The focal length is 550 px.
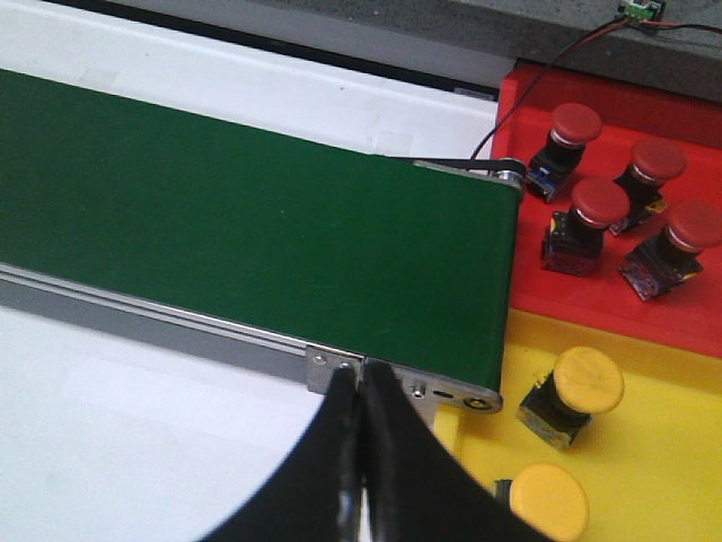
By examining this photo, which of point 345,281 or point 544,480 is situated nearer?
point 544,480

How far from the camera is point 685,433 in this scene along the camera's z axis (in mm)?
368

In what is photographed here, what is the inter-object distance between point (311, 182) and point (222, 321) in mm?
114

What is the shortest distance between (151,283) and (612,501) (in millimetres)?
307

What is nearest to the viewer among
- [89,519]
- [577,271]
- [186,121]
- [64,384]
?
[89,519]

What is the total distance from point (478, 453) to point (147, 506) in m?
0.203

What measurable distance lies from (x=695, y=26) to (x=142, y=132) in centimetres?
41.6

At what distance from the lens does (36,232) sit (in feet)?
1.117

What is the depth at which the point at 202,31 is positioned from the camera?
0.554 metres

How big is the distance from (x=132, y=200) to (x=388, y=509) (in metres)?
0.332

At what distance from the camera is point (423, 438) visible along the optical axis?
0.083 meters

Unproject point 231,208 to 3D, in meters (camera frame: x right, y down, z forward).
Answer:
(-0.081, -0.032, 0.359)

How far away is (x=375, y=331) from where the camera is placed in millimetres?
319

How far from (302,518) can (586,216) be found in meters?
0.350

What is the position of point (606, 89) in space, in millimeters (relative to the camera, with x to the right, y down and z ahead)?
(217, -147, 488)

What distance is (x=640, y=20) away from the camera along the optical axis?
1.433 feet

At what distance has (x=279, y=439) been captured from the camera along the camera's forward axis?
13.90 inches

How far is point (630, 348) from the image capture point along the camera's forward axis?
373 mm

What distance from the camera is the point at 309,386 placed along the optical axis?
363 millimetres

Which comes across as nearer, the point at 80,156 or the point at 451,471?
the point at 451,471

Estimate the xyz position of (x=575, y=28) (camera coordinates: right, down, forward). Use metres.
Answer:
(0.173, -0.181, 0.442)

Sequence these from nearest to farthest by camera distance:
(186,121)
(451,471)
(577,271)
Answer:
1. (451,471)
2. (186,121)
3. (577,271)

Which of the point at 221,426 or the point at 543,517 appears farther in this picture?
the point at 221,426
